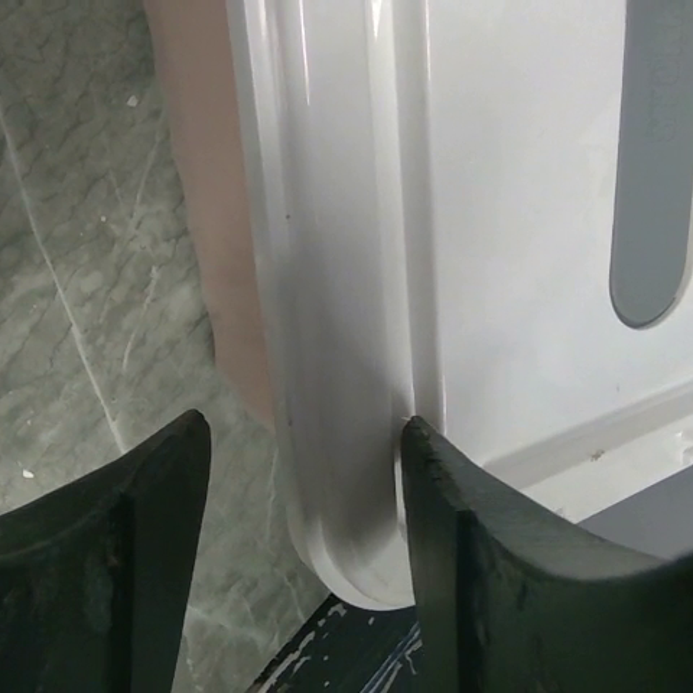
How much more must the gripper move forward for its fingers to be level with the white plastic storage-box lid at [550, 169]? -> 0.055 metres
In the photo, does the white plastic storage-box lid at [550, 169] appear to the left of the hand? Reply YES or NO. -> NO
